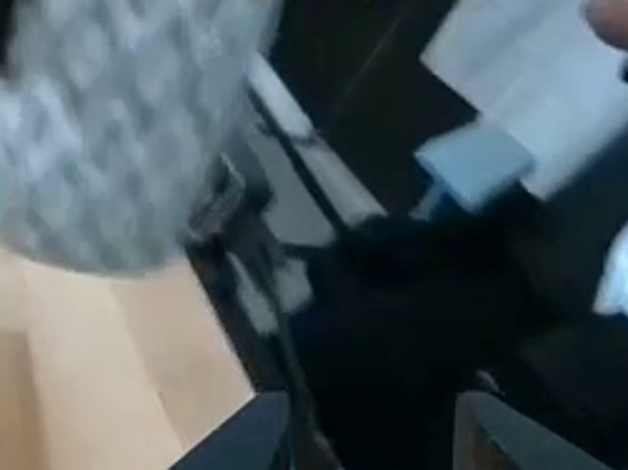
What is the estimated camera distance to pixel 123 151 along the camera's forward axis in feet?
0.79

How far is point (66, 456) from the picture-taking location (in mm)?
292

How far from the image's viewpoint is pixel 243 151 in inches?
16.90

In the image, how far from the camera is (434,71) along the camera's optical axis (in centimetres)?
248.0

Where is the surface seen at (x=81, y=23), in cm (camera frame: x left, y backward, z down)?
(6.3, -22.2, -5.7)

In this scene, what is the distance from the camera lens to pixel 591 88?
2.11 meters

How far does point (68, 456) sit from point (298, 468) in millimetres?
107

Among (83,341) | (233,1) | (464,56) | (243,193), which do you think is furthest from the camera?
(464,56)

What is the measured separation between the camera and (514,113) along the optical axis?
2.28 meters

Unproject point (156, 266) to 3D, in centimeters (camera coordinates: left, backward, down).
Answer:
(5.2, -26.8, 1.1)

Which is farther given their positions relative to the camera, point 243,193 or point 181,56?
point 243,193

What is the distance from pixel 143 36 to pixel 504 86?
2189 mm

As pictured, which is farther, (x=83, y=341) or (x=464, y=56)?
(x=464, y=56)

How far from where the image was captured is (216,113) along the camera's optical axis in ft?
0.81

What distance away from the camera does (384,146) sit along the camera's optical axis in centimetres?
264.1

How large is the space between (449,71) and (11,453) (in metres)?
2.29

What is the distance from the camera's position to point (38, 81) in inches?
9.01

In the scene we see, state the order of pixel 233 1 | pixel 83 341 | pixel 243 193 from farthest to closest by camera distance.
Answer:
pixel 243 193 → pixel 83 341 → pixel 233 1

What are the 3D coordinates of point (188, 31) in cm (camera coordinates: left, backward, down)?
(3.5, -23.1, -5.7)

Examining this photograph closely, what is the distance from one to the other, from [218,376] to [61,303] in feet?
0.26

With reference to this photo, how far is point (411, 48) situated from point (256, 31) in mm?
2374

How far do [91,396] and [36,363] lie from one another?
0.082 ft

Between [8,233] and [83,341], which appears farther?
[83,341]
